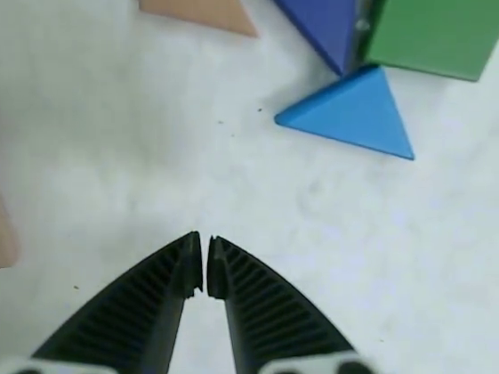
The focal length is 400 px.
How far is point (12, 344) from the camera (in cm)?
19.1
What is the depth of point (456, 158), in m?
0.140
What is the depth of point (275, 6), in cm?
11.9
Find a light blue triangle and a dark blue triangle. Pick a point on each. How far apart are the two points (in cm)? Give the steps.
Light blue triangle: at (357, 117), depth ≈ 12.6 cm
Dark blue triangle: at (317, 8), depth ≈ 11.3 cm
Gap across the image ≈ 3.2 cm
Depth gap = 12.6 - 11.3 = 1.3 cm
Total distance = √(gap across the image² + depth gap²) = √(3.2² + 1.3²) = 3.5 cm
